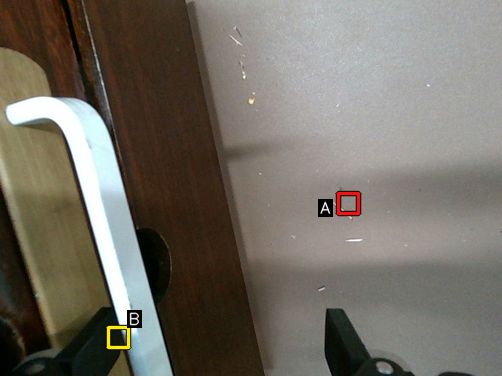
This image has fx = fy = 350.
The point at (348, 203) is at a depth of 25 cm.
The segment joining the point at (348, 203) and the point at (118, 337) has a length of 17 cm.
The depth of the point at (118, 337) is 15 cm.
